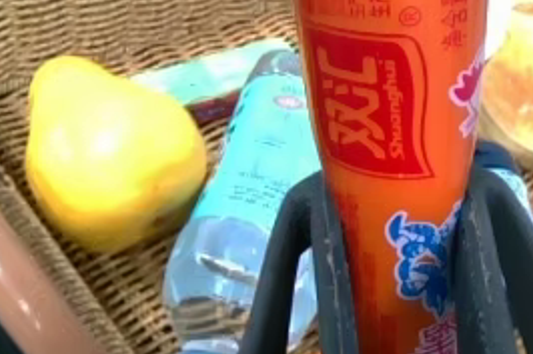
To touch the yellow fruit located at (111, 153), would the camera have to travel farther than the orange sausage is from it? -> yes
If you guide a person sharing the camera's view toward the orange sausage by clock directions, with 12 straight ahead, is it closer to 9 o'clock or 3 o'clock? -> 3 o'clock
Suppose the yellow fruit located at (111, 153) gets packed so it sits right over the orange sausage. In the photo, does the yellow fruit located at (111, 153) move right or left? -> right
Leaving out the nearer of the yellow fruit located at (111, 153) and the orange sausage to the camera, is the orange sausage the one left? -> no
In a selfie-style mirrored version of this photo, is the yellow fruit located at (111, 153) on the right side? -> yes
